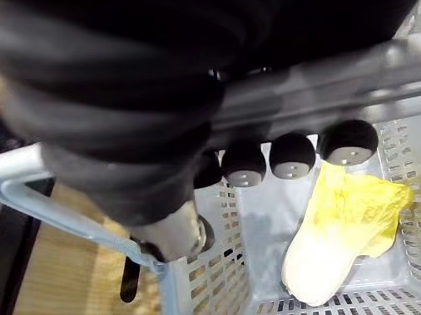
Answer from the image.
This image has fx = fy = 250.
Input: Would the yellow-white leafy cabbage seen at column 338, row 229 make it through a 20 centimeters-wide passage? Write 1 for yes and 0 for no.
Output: 1
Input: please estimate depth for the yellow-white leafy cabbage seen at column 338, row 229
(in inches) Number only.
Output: 11.5
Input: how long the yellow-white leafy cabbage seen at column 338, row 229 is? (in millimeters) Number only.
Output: 162
